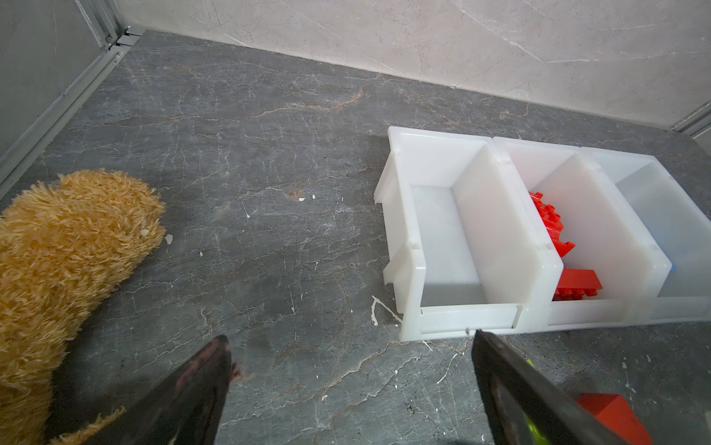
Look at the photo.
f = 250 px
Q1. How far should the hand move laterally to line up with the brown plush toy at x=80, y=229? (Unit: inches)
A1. 6.5 inches left.

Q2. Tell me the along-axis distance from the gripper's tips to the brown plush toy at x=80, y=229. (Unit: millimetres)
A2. 67 millimetres.

